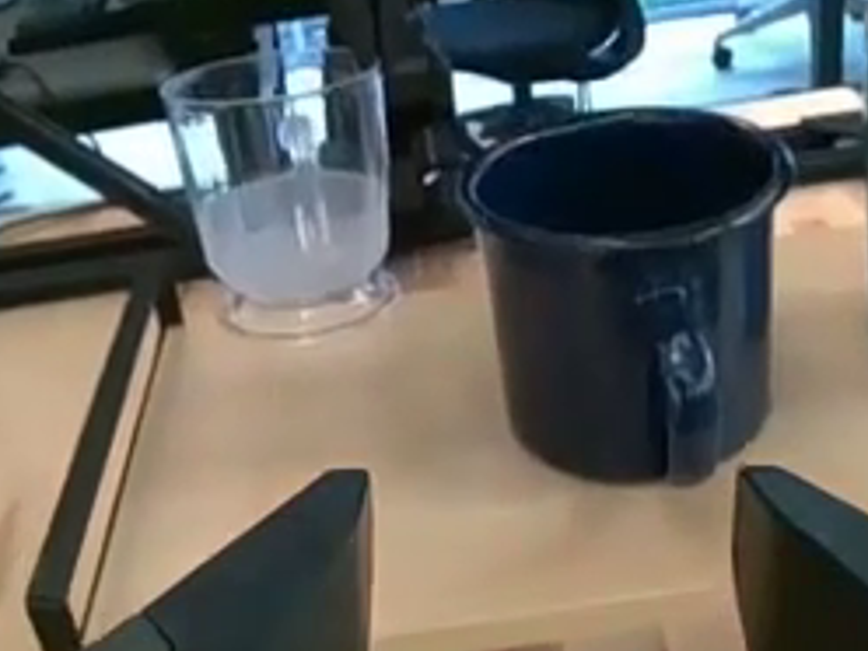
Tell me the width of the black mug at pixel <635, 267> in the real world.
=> 3.3 in, roughly.
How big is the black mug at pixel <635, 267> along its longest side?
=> Around 5.0 in, longest side.
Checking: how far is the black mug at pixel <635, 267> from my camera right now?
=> That's 12.3 in.
